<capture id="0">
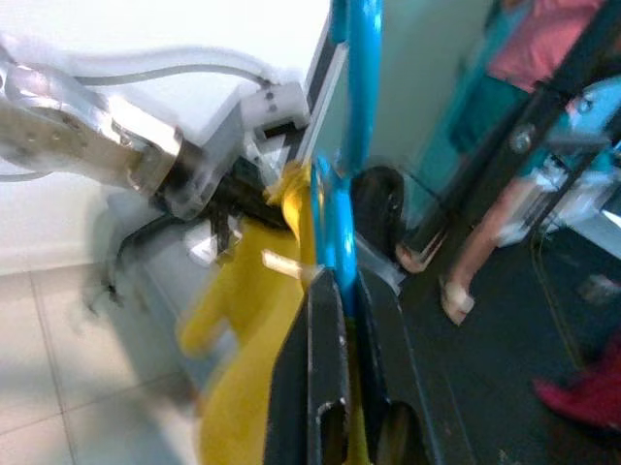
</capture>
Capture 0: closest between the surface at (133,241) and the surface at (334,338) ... the surface at (334,338)
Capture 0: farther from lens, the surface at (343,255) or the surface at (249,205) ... the surface at (249,205)
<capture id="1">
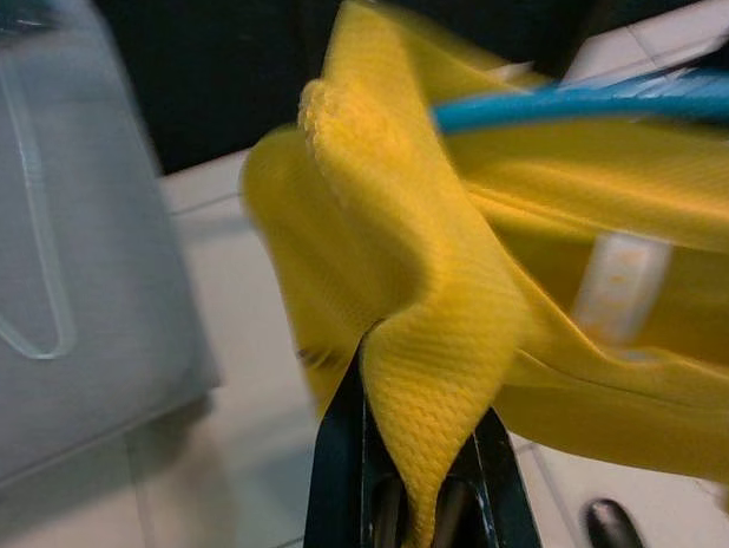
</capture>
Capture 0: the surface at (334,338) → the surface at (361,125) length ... 5.2 cm
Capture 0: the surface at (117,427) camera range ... 85.4 cm
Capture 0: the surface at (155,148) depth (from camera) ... 28.5 cm
